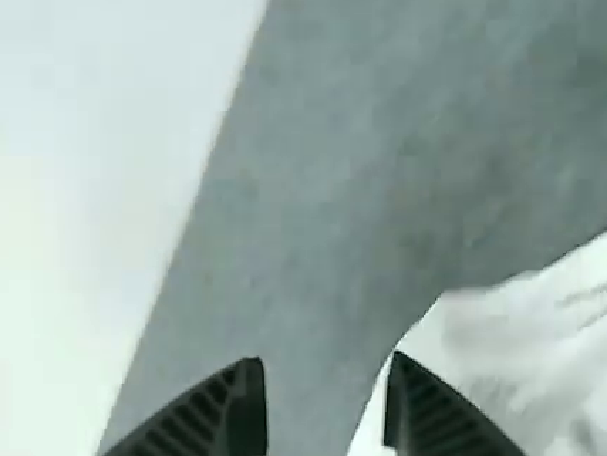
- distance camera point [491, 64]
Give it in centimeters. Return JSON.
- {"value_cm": 34.2}
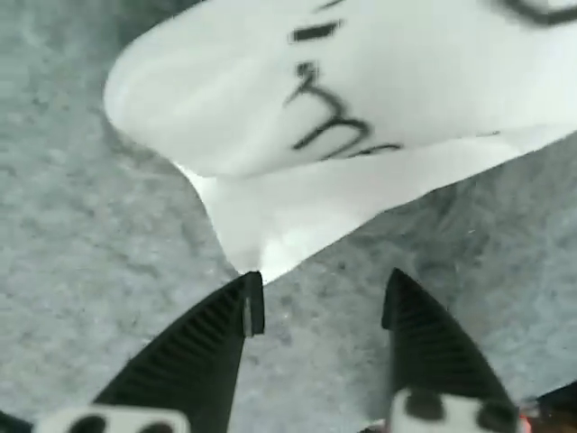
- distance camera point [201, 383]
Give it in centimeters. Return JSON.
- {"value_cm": 8.9}
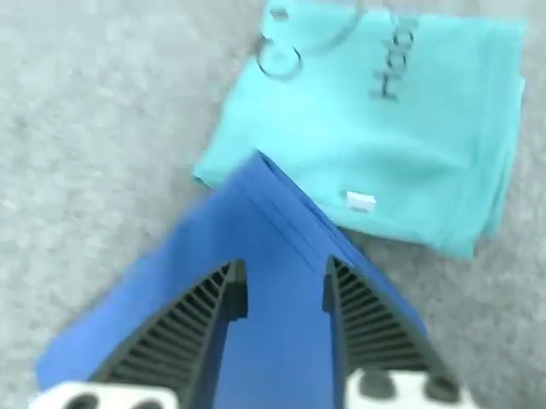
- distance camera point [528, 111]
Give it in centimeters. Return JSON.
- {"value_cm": 23.9}
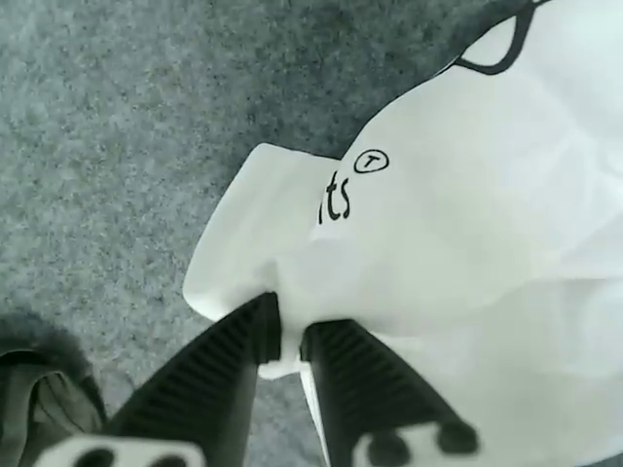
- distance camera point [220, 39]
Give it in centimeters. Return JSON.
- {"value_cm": 16.3}
